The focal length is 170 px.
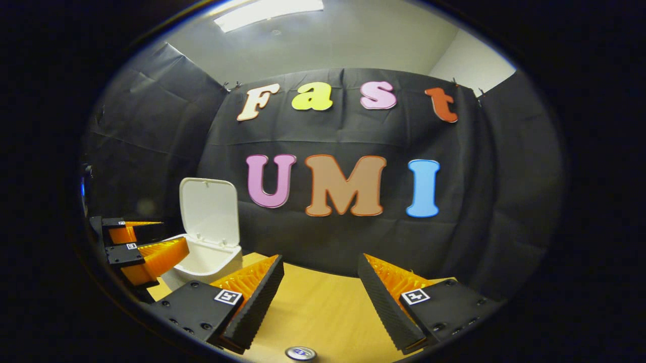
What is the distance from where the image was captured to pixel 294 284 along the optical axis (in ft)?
1.918

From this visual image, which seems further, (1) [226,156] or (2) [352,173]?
(1) [226,156]

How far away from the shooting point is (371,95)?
704mm

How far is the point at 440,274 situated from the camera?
55.2 cm

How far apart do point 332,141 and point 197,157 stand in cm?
93.2

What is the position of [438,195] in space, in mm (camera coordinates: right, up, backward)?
(522, 10, -588)

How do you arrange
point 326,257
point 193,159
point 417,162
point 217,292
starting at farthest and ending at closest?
point 193,159 > point 326,257 > point 417,162 > point 217,292

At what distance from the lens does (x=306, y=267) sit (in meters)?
0.756

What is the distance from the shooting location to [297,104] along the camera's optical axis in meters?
0.816

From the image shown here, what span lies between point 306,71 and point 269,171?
2.762 feet

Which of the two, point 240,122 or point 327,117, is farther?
point 240,122

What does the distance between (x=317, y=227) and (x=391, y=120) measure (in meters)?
0.664

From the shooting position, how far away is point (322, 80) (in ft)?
2.589

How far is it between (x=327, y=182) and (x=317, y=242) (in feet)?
1.015

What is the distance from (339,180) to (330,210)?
0.154 meters

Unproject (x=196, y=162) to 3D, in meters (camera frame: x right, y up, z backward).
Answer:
(-0.847, 0.275, -0.905)

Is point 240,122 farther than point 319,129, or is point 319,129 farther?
point 240,122

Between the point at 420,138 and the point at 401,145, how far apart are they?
10.8 cm

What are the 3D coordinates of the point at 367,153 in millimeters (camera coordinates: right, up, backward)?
(214, 217, -680)

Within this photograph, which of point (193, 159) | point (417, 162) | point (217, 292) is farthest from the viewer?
point (193, 159)

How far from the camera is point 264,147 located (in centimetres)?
82.7

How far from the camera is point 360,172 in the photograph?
685mm

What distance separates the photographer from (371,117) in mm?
692
